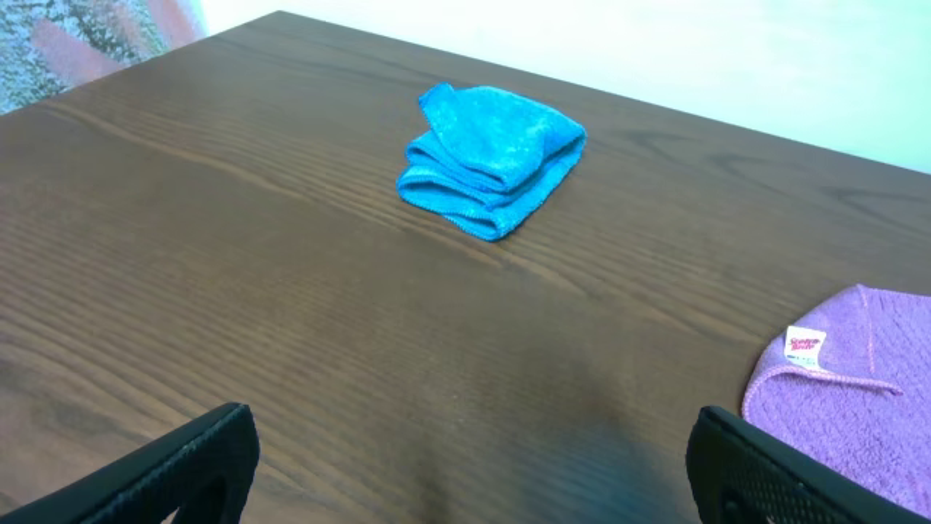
Prompt: Answer left or right: which side of the hand is the lilac cloth at [848, 412] on in the photo?
Response: Right.

Prompt: If the robot moves its gripper to the left, does the gripper head away from the tag? True or false?
Response: True.

